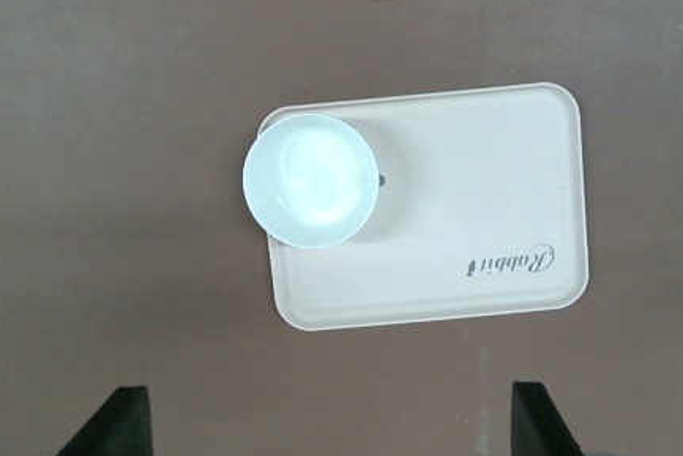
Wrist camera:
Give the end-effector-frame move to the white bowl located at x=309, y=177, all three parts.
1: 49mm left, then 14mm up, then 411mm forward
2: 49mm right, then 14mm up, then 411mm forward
1
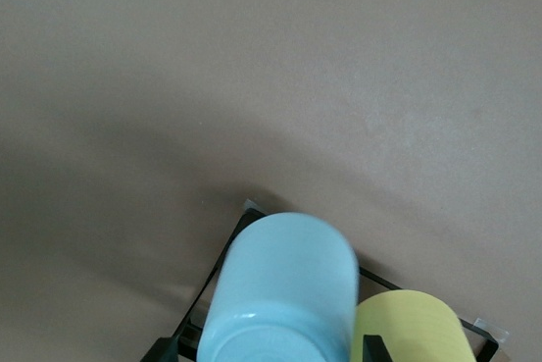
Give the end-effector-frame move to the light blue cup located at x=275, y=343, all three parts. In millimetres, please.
3mm right, then 11mm up, then 18mm back.
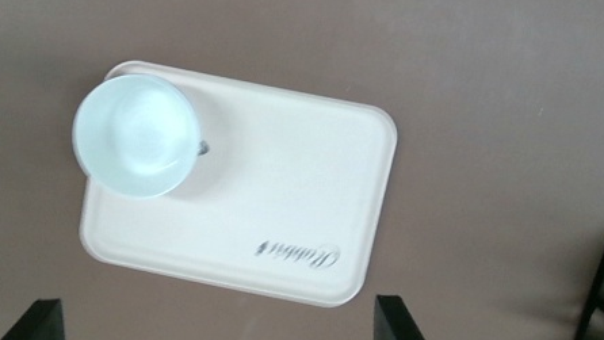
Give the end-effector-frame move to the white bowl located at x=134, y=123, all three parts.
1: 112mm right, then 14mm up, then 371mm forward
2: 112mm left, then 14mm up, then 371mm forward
2
